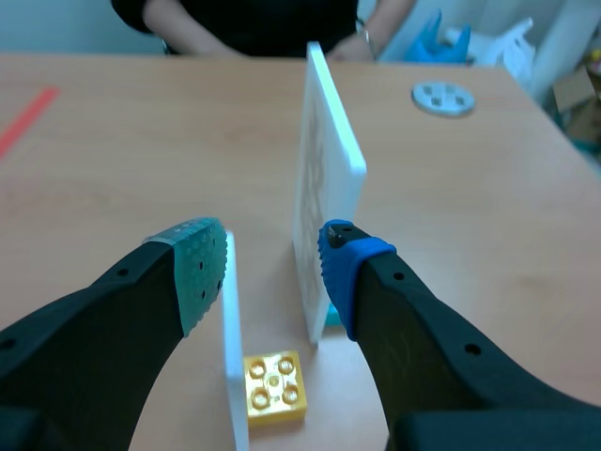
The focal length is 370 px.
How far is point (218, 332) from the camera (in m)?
0.241
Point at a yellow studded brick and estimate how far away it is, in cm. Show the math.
Position in the image: (276, 387)
Edge pixels: (269, 354), (278, 422)
Size in the image = √((278 - 269)² + (422 - 354)²) = 69 px
Physical size ≈ 3.6 cm
Distance from the camera = focal length × physical size / size in the image = 370 × 3.6 / 69 = 19.3 cm
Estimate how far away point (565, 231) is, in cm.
32.1
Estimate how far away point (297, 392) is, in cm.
19.7
